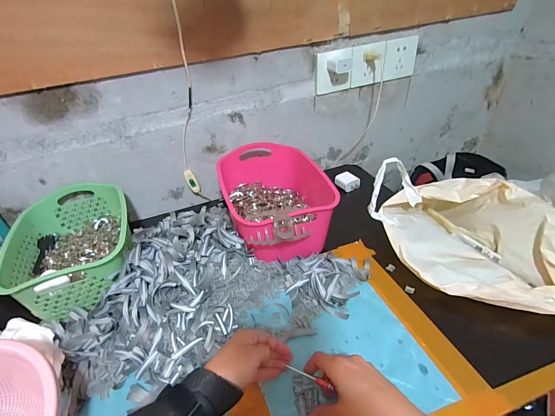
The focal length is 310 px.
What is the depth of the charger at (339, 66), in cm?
66.8
